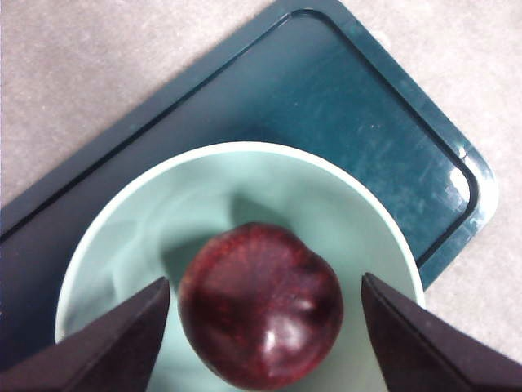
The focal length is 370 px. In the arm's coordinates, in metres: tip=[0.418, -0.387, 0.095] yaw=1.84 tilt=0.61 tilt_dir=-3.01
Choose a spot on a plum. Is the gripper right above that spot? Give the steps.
Plum: at (261, 307)
Going straight down, the gripper lands at: (270, 285)
Offset right in the image ≈ -0.003 m
Offset up in the image ≈ -0.007 m
Image right, in the arm's axes = (cos(yaw), sin(yaw)) = (cos(1.84), sin(1.84)) = (-0.266, 0.964)
Image up, in the arm's axes = (-sin(yaw), cos(yaw)) = (-0.964, -0.266)
Move = offset right × image right + offset up × image up = -0.003 × (-0.266, 0.964) + (-0.007) × (-0.964, -0.266) = (0.008, -0.001) m
Goal = tip + move = (0.418, -0.387) + (0.008, -0.001) = (0.426, -0.388) m
Length of the move = √(0.008² + (-0.001)²) = 0.008 m
Lined up (within 0.02 m)? 0.008 < 0.02, so yes
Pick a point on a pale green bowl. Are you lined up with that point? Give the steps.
Pale green bowl: at (245, 175)
Going straight down, the gripper lands at: (270, 285)
Offset right in the image ≈ -0.008 m
Offset up in the image ≈ 0.044 m
Image right, in the arm's axes = (cos(yaw), sin(yaw)) = (cos(1.84), sin(1.84)) = (-0.266, 0.964)
Image up, in the arm's axes = (-sin(yaw), cos(yaw)) = (-0.964, -0.266)
Move = offset right × image right + offset up × image up = -0.008 × (-0.266, 0.964) + 0.044 × (-0.964, -0.266) = (-0.040, -0.019) m
Goal = tip + move = (0.418, -0.387) + (-0.040, -0.019) = (0.378, -0.406) m
Length of the move = √((-0.040)² + (-0.019)²) = 0.044 m
Lined up (within 0.02 m)? 0.044 ≥ 0.02, so no
